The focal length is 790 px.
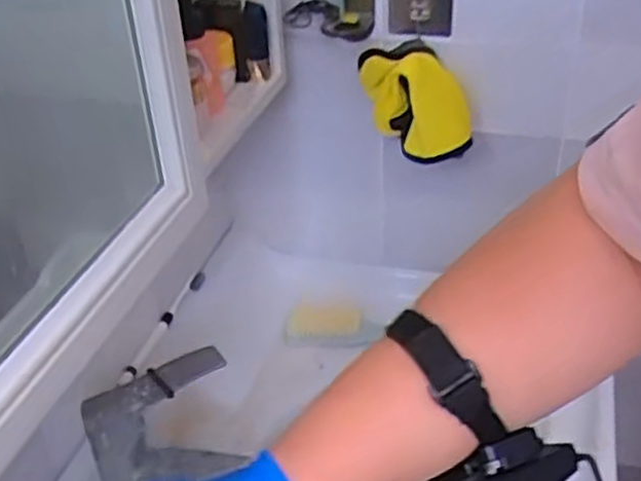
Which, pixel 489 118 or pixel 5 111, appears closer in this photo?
pixel 489 118

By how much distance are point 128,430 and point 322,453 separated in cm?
28.7

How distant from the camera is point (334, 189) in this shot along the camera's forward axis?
1068mm

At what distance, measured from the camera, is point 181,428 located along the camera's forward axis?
905mm

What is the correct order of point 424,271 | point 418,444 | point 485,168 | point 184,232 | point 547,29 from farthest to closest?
point 424,271, point 485,168, point 547,29, point 184,232, point 418,444

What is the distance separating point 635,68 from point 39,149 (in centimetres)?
100.5

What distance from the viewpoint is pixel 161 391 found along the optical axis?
675 millimetres

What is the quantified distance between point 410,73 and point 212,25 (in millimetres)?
228

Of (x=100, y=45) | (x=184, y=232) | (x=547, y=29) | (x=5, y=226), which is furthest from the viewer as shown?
(x=5, y=226)

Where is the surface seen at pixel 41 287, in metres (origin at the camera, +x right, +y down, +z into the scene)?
(-0.412, 0.069, 1.188)

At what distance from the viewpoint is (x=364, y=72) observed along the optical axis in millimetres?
919

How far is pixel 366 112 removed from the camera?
989 millimetres

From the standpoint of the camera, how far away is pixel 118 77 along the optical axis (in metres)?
1.331

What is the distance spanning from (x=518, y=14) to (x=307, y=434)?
600mm

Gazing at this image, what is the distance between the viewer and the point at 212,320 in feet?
3.402

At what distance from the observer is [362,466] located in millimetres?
424

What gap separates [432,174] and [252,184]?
0.734ft

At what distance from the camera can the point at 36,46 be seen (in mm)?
1254

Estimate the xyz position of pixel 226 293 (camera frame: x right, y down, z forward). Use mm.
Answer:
(-124, 70, 1056)

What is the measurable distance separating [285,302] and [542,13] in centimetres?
51.6

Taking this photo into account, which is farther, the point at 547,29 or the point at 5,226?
the point at 5,226

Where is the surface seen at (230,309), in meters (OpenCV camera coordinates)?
(-0.119, 0.092, 1.059)
